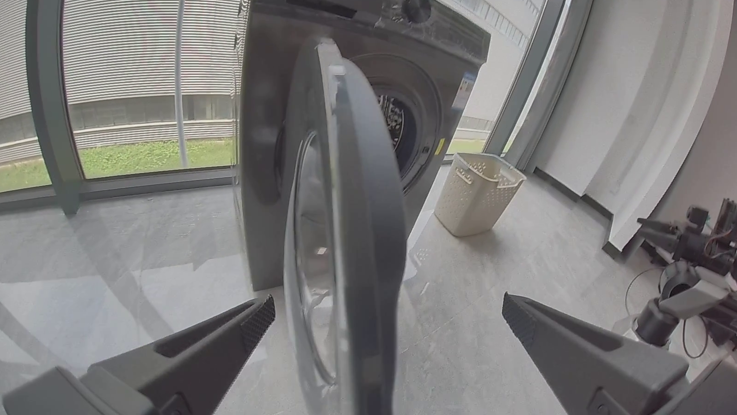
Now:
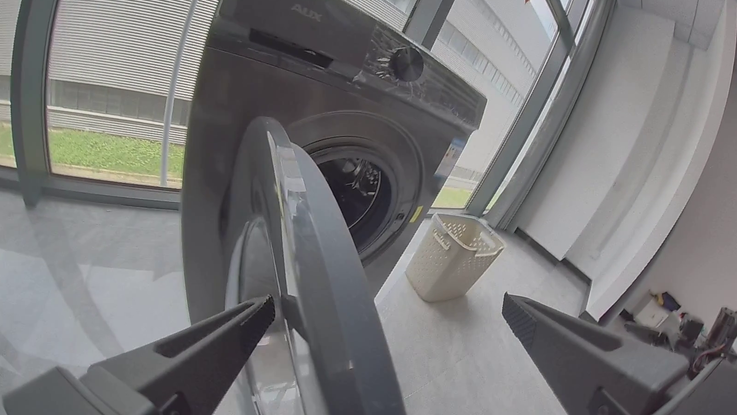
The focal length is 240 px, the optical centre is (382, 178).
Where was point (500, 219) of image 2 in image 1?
[518, 160]
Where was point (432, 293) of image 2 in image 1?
[461, 228]
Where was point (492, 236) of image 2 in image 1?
[512, 171]
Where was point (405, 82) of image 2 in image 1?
[417, 24]
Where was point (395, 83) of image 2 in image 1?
[409, 25]
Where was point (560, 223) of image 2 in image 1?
[577, 160]
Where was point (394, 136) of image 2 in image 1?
[413, 73]
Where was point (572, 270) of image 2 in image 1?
[593, 205]
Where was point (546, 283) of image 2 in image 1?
[569, 218]
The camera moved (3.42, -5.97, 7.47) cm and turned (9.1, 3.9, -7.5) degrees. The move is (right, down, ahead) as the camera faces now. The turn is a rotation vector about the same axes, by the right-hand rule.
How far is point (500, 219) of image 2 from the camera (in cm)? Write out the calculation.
In image 1: (518, 160)
Lens distortion: too large to triangulate
Depth ≈ 225.4 cm
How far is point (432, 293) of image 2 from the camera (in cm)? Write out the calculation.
In image 1: (461, 228)
Lens distortion: too large to triangulate
Depth ≈ 99.8 cm
